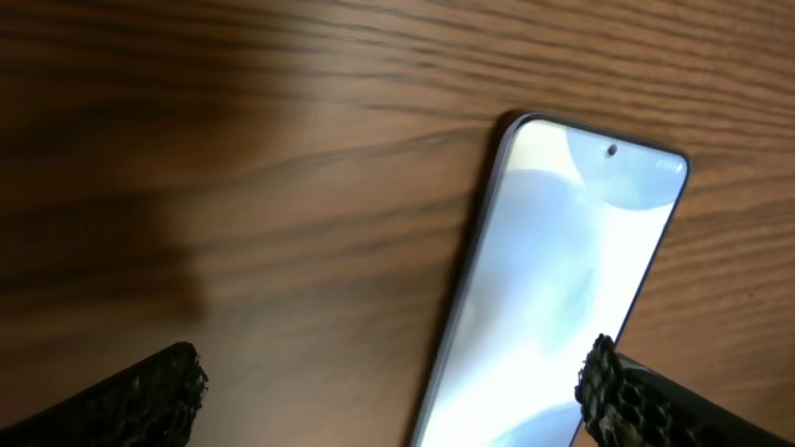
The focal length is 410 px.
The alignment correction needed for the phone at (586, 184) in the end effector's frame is 5.9 centimeters right and 2.8 centimeters up.
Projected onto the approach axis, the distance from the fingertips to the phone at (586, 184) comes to 4.7 centimeters.
